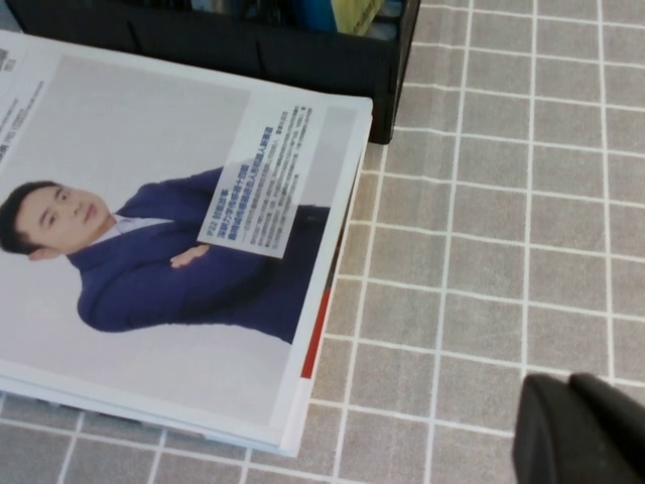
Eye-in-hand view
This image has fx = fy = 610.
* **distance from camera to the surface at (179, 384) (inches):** 12.4
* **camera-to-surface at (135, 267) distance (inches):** 13.6
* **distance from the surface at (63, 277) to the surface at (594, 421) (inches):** 12.1
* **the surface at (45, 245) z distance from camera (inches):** 13.8
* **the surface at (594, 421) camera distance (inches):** 3.7
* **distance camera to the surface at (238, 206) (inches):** 14.2
